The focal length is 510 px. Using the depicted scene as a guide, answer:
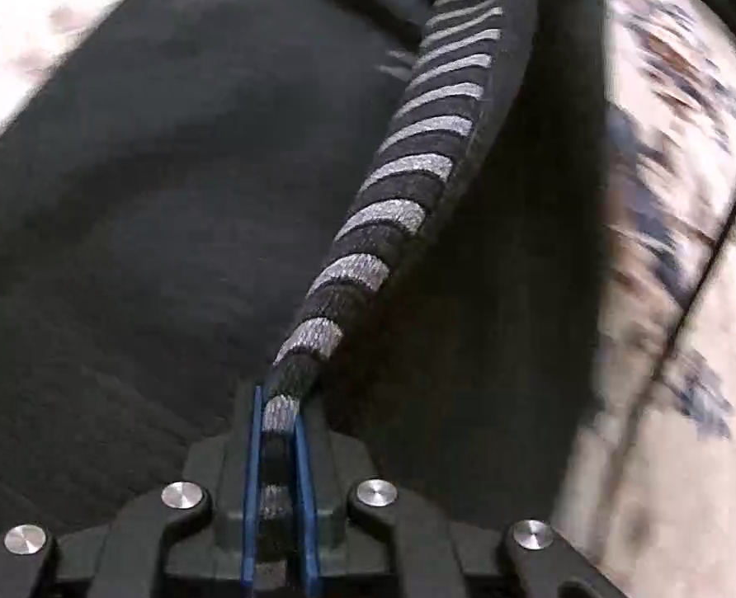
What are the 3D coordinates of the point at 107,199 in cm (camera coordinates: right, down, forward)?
(-10.1, -3.9, 17.7)

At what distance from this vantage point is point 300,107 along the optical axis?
226 millimetres

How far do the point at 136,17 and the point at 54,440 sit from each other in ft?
0.659

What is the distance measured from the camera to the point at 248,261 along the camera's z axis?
19.5 cm

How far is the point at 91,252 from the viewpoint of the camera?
6.65 inches

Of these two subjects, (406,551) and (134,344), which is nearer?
(406,551)

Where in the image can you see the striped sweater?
(397, 198)

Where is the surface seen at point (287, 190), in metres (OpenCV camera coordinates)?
(-0.034, -0.046, 0.212)

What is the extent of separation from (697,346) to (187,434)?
276 mm

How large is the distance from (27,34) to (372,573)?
0.843ft

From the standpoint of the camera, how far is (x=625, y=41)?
1.115 feet

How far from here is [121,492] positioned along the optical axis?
0.147 meters

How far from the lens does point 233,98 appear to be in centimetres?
21.3

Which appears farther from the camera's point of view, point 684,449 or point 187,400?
point 684,449

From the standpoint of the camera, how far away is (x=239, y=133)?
8.27 inches

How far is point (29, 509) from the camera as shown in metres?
0.134

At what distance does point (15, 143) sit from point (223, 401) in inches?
5.38

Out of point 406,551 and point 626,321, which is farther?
point 626,321
